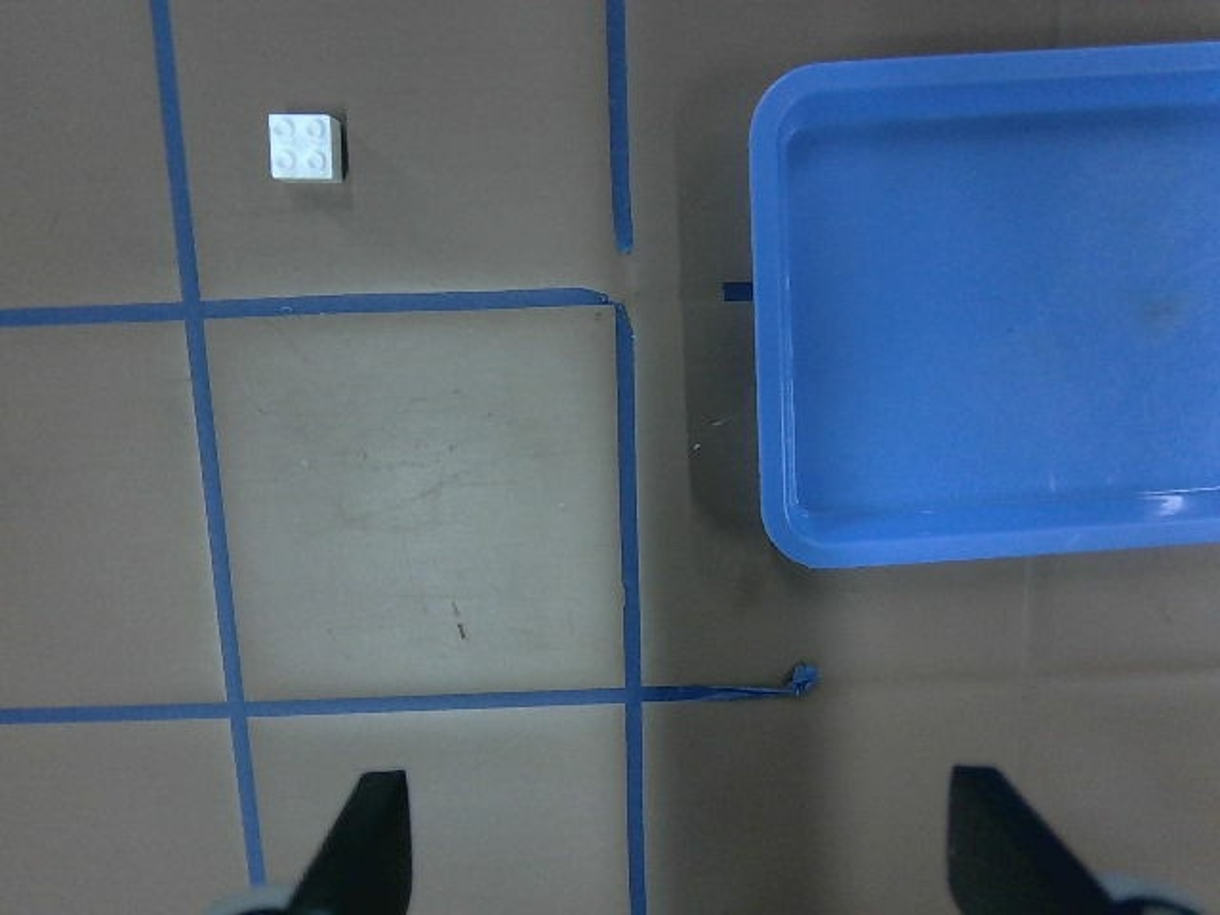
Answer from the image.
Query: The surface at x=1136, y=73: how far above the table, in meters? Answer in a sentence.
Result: It's 0.030m up.
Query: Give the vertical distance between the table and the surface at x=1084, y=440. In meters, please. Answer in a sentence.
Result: It's 0.000m up.
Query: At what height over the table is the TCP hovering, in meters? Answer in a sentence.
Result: The tips are 0.352m up.
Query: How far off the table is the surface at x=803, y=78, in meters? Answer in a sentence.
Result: Its height is 0.036m.
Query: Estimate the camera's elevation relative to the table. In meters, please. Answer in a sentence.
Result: It's 0.500m up.
